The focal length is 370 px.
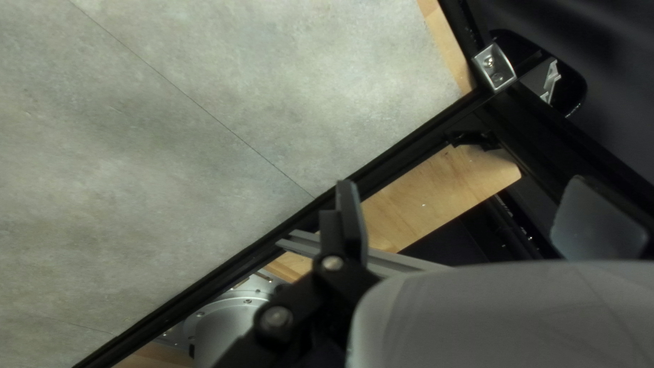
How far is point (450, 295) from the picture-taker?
0.077 meters

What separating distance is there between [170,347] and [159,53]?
1.262 ft

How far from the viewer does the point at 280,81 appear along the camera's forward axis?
26.1 centimetres

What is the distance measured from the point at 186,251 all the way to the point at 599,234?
12.99 inches

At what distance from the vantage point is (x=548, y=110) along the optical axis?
25.4 cm

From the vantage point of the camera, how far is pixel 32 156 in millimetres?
262

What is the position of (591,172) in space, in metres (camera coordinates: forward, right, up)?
(0.217, 0.158, 0.008)

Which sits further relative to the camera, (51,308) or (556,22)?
(556,22)

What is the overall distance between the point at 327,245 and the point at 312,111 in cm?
17.9

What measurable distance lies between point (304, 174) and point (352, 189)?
187mm

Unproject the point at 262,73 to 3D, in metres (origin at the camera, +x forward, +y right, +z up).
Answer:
(0.255, -0.043, 0.079)

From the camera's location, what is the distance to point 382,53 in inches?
10.35

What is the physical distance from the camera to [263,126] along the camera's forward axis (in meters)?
0.284

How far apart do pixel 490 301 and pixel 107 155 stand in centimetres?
28.3

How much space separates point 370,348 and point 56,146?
28.3 centimetres

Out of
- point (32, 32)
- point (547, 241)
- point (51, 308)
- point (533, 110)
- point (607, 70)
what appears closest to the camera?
point (32, 32)

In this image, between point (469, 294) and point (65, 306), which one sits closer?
point (469, 294)

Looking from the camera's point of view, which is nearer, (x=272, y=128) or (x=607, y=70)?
(x=272, y=128)

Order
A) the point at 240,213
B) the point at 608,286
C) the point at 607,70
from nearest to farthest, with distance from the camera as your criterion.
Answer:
the point at 608,286
the point at 240,213
the point at 607,70

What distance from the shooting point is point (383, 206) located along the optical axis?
377 mm

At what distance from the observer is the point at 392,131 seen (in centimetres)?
31.2

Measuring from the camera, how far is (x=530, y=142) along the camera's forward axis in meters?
0.248

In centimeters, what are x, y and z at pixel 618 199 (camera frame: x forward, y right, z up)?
(12.4, 10.0, -0.4)
